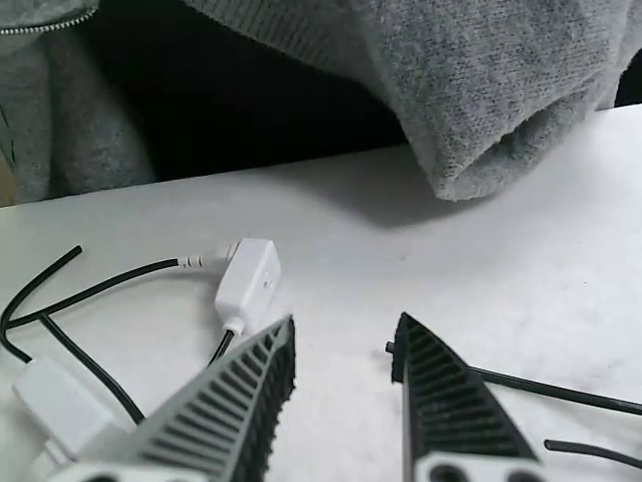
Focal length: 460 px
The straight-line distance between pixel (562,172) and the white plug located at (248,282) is 21.5 centimetres.
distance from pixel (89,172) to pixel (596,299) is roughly 35.2 centimetres
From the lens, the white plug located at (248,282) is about 22.7 centimetres away.
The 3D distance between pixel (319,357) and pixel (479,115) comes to 14.9 centimetres.
